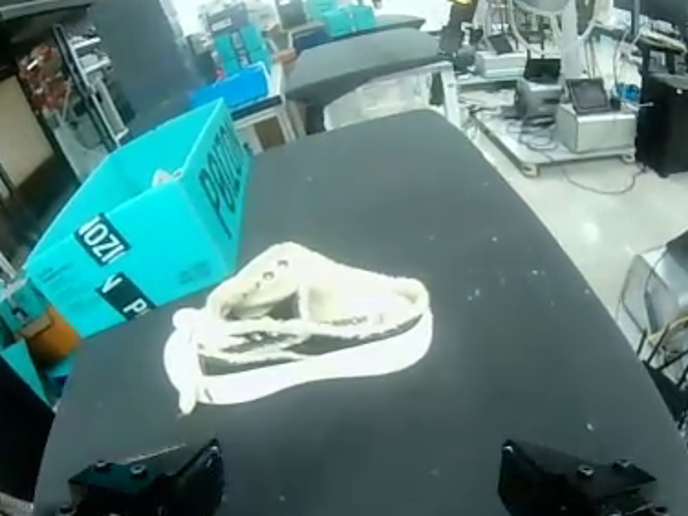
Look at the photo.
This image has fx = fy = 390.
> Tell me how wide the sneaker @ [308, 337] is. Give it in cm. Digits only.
12.1
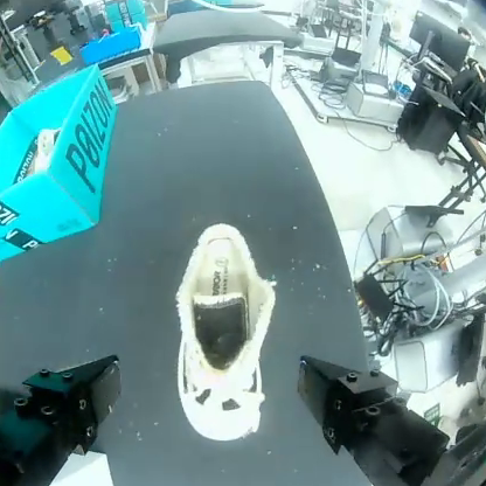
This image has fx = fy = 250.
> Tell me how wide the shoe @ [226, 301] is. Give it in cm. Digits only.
7.7
